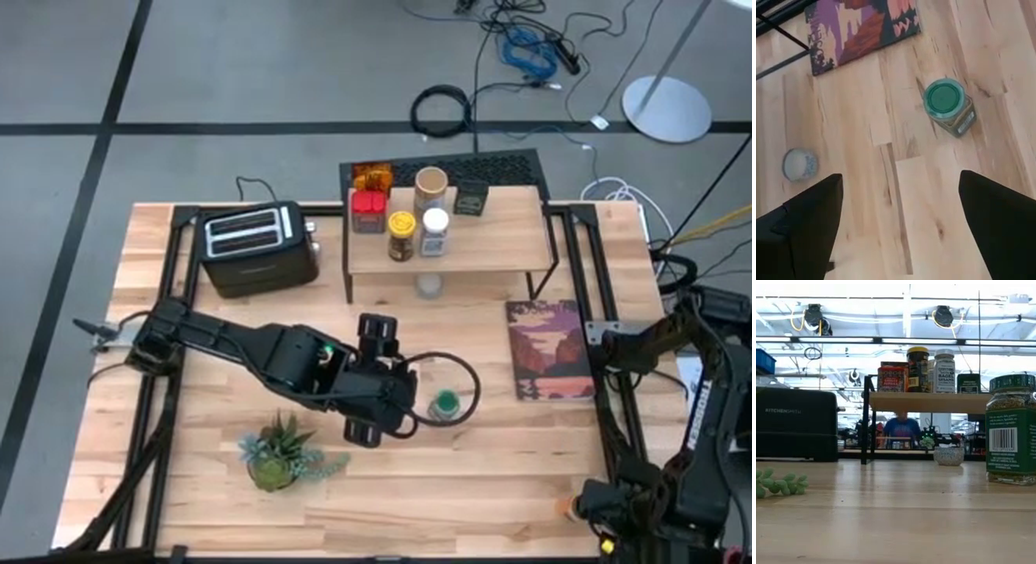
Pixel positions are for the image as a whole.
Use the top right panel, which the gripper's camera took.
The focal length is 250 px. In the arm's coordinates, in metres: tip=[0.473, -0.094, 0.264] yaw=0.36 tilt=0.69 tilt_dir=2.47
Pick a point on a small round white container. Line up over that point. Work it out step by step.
Small round white container: at (799, 164)
Going straight down, the gripper lands at: (963, 196)
Offset right in the image ≈ -0.261 m
Offset up in the image ≈ 0.056 m
Image right, in the arm's axes = (cos(yaw), sin(yaw)) = (cos(0.36), sin(0.36)) = (0.936, 0.352)
Image up, in the arm's axes = (-sin(yaw), cos(yaw)) = (-0.352, 0.936)
Move = offset right × image right + offset up × image up = -0.261 × (0.936, 0.352) + 0.056 × (-0.352, 0.936) = (-0.264, -0.039) m
New position = tip + move = (0.473, -0.094) + (-0.264, -0.039) = (0.209, -0.133) m
Length of the move = √((-0.264)² + (-0.039)²) = 0.267 m
Lined up to begin with (within 0.02 m)? 0.267 ≥ 0.02, so no
